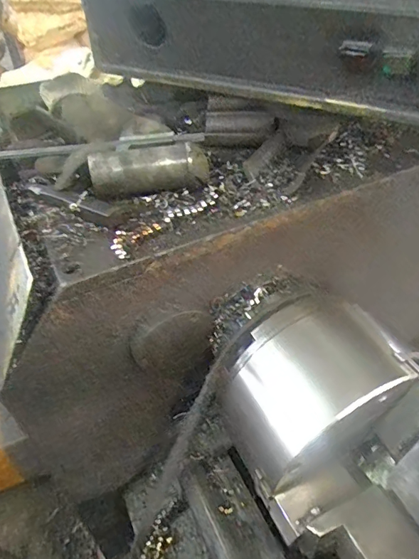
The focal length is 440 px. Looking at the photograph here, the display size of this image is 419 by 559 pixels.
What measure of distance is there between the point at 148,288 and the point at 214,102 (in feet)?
1.04

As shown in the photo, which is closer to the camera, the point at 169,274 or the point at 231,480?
the point at 169,274

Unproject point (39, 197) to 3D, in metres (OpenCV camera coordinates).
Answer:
(-0.184, -0.089, 0.474)

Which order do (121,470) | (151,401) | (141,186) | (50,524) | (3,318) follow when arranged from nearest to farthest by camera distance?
(3,318) < (141,186) < (151,401) < (121,470) < (50,524)

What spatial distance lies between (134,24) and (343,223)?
1.053 feet

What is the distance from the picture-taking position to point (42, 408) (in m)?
0.47

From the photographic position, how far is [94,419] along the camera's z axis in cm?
51.2

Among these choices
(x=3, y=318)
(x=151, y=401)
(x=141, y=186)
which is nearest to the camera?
(x=3, y=318)

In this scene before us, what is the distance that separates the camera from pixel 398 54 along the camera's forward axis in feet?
1.10

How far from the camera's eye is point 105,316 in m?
0.42

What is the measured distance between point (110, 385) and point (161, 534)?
246 millimetres

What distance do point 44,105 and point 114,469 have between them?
0.48 metres

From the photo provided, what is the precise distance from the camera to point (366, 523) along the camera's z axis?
34.6 cm

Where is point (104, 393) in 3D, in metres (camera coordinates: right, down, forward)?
(-0.117, 0.127, 0.488)

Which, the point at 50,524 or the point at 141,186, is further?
the point at 50,524

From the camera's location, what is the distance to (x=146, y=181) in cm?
46.1

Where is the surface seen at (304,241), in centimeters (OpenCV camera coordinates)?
(10.8, -4.3, 49.9)

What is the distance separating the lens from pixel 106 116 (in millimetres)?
513

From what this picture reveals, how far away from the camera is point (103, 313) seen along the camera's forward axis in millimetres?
421

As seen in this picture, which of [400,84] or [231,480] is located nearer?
[400,84]

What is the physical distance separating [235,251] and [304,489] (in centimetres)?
23.2

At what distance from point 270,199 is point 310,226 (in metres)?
0.06

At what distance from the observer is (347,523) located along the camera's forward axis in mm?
348
